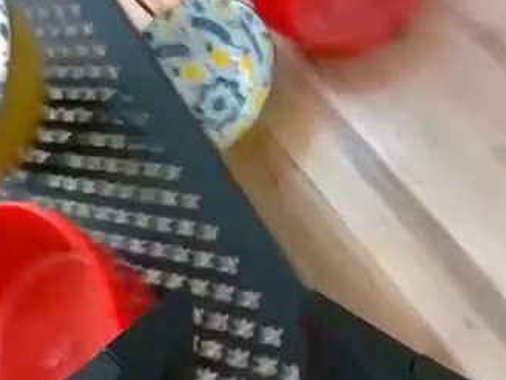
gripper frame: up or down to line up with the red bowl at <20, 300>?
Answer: Down.
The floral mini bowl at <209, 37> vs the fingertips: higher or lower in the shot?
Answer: Higher.
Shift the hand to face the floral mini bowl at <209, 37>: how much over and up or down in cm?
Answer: Left 1.0 cm, up 6.2 cm.
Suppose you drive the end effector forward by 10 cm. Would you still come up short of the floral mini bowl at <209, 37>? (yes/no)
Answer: Yes.
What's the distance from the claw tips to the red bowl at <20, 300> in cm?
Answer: 14.7 cm.
